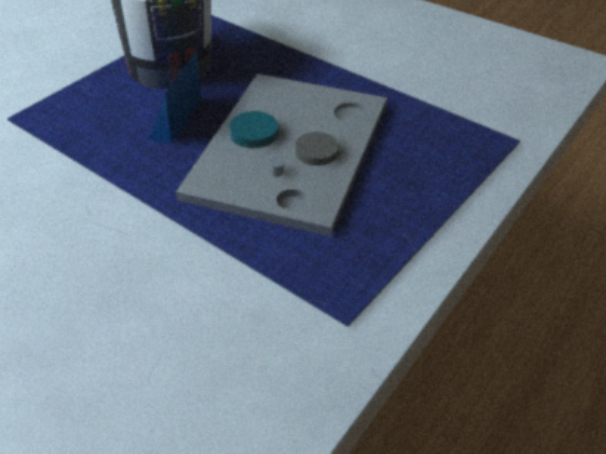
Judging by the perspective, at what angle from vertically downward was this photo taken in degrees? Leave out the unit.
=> 46
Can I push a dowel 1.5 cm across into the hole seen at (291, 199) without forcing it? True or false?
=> true
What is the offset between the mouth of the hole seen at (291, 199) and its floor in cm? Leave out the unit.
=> 0.8
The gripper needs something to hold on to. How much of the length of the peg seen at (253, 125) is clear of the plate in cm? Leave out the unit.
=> 0.9
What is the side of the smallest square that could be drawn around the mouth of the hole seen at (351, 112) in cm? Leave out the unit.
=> 3.3
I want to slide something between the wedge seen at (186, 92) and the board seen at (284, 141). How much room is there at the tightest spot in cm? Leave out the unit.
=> 3.7
